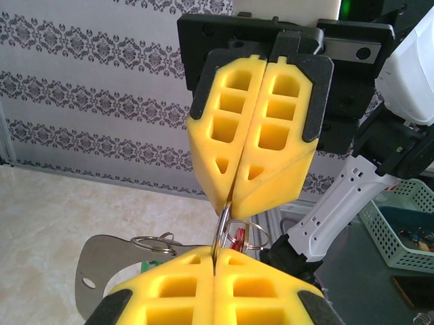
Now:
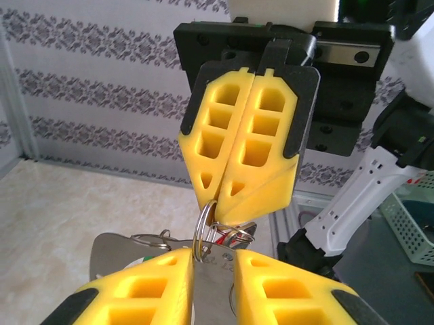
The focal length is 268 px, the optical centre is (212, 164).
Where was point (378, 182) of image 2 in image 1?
[359, 189]
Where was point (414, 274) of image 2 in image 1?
[391, 278]
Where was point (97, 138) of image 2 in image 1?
[78, 143]
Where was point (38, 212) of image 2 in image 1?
[14, 219]
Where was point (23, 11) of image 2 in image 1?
[2, 11]
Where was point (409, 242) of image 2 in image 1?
[385, 247]
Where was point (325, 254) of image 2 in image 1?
[307, 260]
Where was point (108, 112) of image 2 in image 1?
[90, 117]
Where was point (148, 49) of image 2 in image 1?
[133, 54]
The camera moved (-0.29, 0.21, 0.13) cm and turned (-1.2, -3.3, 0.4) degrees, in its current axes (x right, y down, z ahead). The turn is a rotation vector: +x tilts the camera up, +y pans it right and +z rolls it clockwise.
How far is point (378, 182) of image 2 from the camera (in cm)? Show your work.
Same point in image 1: (359, 189)
Lens distortion: small
Corrected for the turn = (359, 189) rotated by (1.2, 3.3, -0.4) degrees = (380, 183)
Shift in x = 380 - 378 = 2 px, too small to triangulate
Estimated depth ≈ 39.9 cm
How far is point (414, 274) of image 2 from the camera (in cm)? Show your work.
Same point in image 1: (391, 278)
Lens distortion: small
Corrected for the turn = (391, 278) rotated by (1.2, 3.3, -0.4) degrees = (413, 275)
Shift in x = 413 - 414 = -1 px, too small to triangulate
Estimated depth ≈ 62.0 cm
